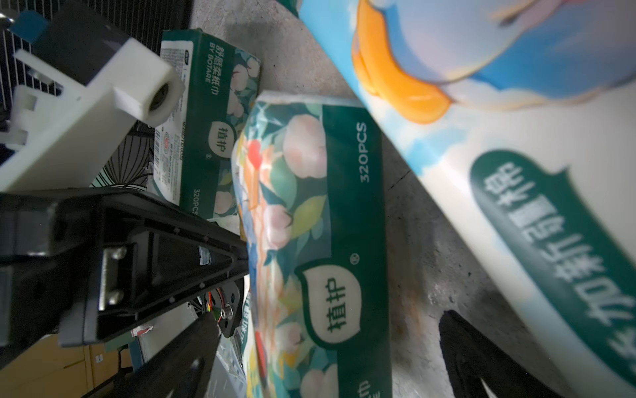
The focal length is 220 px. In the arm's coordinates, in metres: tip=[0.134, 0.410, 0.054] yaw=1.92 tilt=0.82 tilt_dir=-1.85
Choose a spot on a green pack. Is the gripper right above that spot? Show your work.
Green pack: at (195, 138)
Going straight down, the gripper lands at: (325, 324)
Error right in the picture ≈ -0.133 m
Error up in the picture ≈ 0.092 m
Picture right, in the arm's axes = (cos(yaw), sin(yaw)) = (cos(1.92), sin(1.92)) = (-0.342, 0.940)
Picture up, in the arm's axes = (-sin(yaw), cos(yaw)) = (-0.940, -0.342)
Move = error right * picture right + error up * picture up = -0.133 * (-0.342, 0.940) + 0.092 * (-0.940, -0.342) = (-0.041, -0.156) m
Target = tip + move = (0.134, 0.410) + (-0.041, -0.156) = (0.093, 0.254) m
Distance to move = sqrt((-0.041)^2 + (-0.156)^2) = 0.161 m
Lined up (within 0.02 m)? 0.161 >= 0.02, so no
